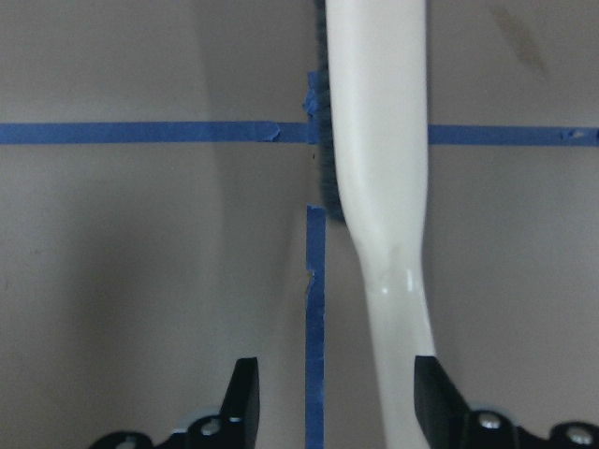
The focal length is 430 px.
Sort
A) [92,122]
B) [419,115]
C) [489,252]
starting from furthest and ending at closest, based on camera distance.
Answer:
[489,252] → [92,122] → [419,115]

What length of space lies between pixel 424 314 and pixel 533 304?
0.257ft

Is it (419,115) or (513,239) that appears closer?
(419,115)

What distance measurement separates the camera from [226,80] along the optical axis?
0.212m

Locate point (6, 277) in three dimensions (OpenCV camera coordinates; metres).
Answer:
(-0.148, 0.026, 0.216)

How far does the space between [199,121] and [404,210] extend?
0.355 ft

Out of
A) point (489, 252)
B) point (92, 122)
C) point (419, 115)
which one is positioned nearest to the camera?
point (419, 115)

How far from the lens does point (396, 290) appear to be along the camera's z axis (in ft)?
0.646

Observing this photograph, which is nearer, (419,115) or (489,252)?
(419,115)

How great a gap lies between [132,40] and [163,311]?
13.4 centimetres

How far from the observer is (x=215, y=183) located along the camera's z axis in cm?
21.8

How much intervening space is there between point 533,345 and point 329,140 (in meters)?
0.161

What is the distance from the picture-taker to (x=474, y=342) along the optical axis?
239 millimetres

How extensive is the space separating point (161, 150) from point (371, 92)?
0.106m

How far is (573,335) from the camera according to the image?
0.243 metres

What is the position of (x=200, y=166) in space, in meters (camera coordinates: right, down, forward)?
(-0.050, -0.030, 0.216)

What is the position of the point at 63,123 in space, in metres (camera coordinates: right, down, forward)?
(-0.115, -0.049, 0.209)

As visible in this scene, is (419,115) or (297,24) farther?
(297,24)

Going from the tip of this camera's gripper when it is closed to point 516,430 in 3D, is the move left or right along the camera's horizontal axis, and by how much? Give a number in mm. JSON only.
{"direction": "right", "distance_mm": 40}

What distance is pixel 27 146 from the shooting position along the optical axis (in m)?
0.209

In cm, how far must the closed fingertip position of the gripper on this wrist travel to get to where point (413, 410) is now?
6.2

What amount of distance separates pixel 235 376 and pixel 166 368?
0.344 ft

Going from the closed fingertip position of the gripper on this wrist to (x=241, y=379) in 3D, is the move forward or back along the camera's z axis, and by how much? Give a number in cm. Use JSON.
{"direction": "back", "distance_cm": 2.3}

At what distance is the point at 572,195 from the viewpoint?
234 mm

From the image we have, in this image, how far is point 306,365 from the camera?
233mm

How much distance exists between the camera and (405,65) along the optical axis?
0.581ft

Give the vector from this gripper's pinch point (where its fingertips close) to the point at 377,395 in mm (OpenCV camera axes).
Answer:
(29, 35, 77)
